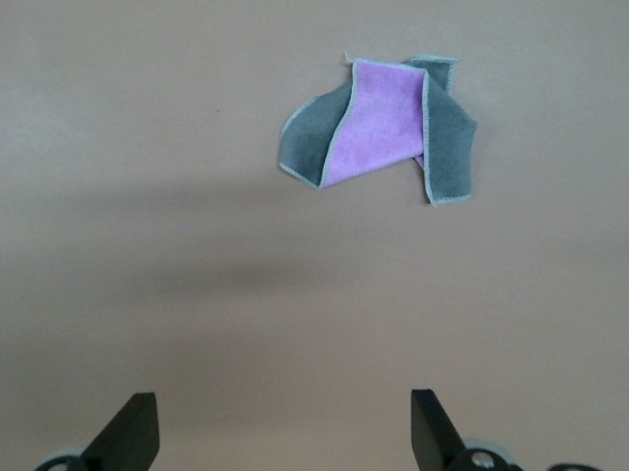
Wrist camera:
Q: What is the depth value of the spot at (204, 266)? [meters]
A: 0.518
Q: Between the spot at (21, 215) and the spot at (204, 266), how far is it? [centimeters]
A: 22.7
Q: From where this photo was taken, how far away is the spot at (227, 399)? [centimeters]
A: 55.5
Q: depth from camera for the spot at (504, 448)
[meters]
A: 0.558
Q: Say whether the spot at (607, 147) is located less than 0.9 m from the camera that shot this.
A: yes
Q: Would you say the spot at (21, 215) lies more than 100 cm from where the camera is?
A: no
